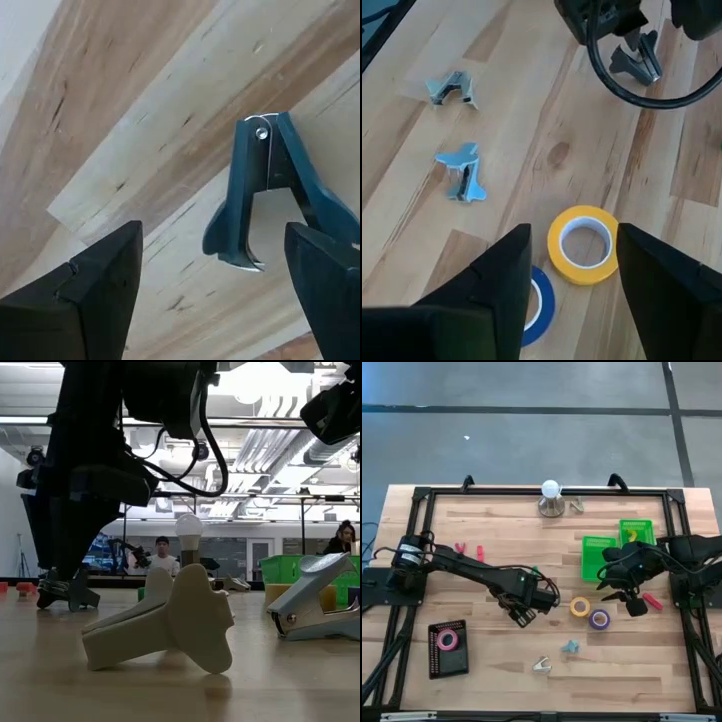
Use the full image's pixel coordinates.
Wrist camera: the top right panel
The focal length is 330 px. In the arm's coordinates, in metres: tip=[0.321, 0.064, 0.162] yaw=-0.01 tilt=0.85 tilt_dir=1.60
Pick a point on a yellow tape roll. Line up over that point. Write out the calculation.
Yellow tape roll: pixel (583, 243)
Going straight down, the gripper lands at: (572, 304)
Gap right in the picture ≈ 0.012 m
Gap up in the picture ≈ 0.049 m
Picture right, in the arm's axes = (cos(yaw), sin(yaw)) = (cos(-0.01), sin(-0.01)) = (1.000, -0.010)
Picture up, in the arm's axes = (-sin(yaw), cos(yaw)) = (0.010, 1.000)
Move = gap right · picture right + gap up · picture up = 0.012 · (1.000, -0.010) + 0.049 · (0.010, 1.000) = (0.012, 0.049) m
Goal = tip + move = (0.321, 0.064) + (0.012, 0.049) = (0.333, 0.113) m
Length of the move = √(0.012² + 0.049²) = 0.050 m
Lined up before moving (within 0.02 m)? 0.050 ≥ 0.02, so no
